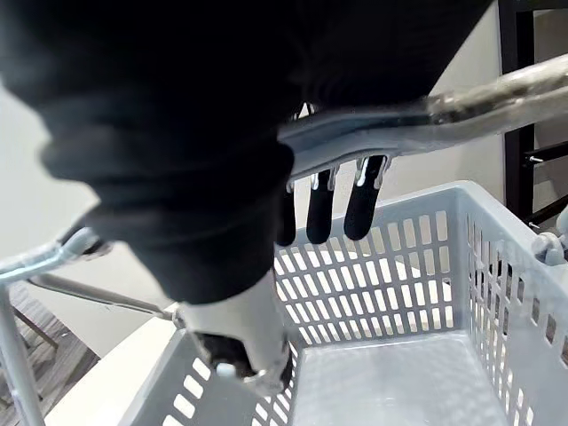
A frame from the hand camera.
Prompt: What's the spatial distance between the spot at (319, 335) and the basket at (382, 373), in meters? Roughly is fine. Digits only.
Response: 0.08

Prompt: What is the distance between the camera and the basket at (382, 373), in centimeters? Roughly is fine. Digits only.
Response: 31

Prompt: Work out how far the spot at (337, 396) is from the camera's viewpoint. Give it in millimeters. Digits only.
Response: 305

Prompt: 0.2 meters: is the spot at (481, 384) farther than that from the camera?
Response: yes

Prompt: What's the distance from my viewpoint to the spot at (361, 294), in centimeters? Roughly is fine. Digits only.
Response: 31

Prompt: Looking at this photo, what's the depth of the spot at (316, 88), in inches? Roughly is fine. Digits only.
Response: 3

